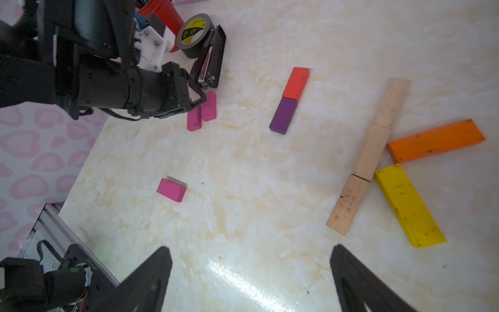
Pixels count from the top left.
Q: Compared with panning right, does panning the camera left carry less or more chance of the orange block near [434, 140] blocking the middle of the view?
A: Less.
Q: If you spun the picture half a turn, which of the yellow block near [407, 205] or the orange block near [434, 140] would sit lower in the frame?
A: The orange block.
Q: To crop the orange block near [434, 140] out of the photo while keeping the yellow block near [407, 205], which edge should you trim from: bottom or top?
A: Top.
